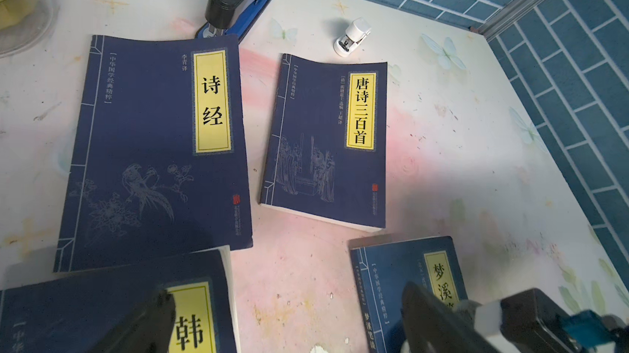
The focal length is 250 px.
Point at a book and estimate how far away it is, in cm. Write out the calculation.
Pixel: (324, 175)
Endpoints: (321, 219), (335, 64)
Span in pixels = √((335 − 321)² + (219 − 64)²) = 156 px
True span ≈ 17.7 cm
Distance = focal length × true span ÷ span in pixels = 250 × 17.7 ÷ 156 = 28.4 cm
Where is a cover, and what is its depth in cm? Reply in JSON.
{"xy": [420, 261], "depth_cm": 26.3}
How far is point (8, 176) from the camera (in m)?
0.172
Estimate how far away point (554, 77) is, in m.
0.539
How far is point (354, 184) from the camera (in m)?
0.265
